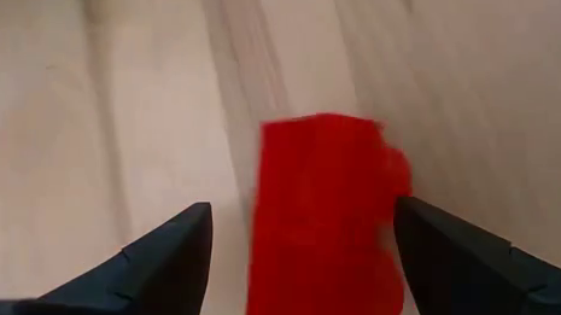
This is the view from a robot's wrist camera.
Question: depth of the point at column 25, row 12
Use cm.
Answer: 15.0cm

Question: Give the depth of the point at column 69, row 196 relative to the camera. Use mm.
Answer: 142mm

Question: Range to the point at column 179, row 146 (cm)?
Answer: 14.0cm

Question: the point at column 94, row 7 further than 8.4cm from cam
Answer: yes

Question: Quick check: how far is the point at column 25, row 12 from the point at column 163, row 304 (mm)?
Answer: 141mm

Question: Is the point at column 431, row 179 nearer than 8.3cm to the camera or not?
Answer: no

